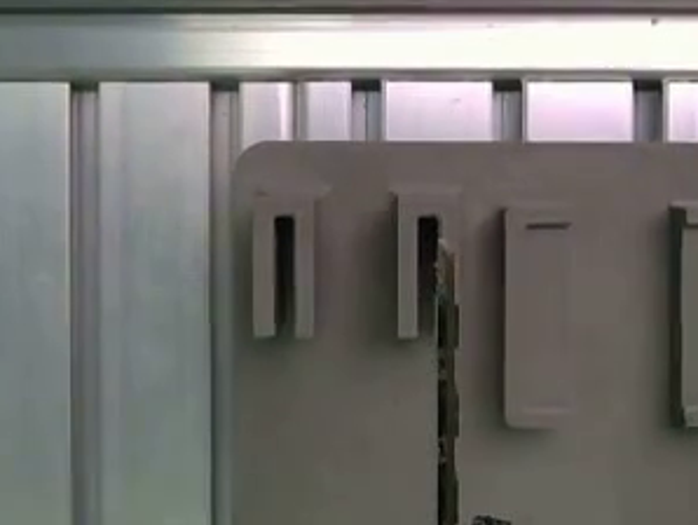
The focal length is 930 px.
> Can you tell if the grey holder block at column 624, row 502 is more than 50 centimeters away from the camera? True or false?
false
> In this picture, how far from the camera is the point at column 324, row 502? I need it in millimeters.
261 millimeters
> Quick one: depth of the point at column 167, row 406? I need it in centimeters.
26.6 centimeters
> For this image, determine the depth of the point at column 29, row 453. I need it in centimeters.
26.9 centimeters
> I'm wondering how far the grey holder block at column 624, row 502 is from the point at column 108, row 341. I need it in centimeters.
14.9 centimeters
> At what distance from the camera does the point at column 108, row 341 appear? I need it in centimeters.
26.5 centimeters
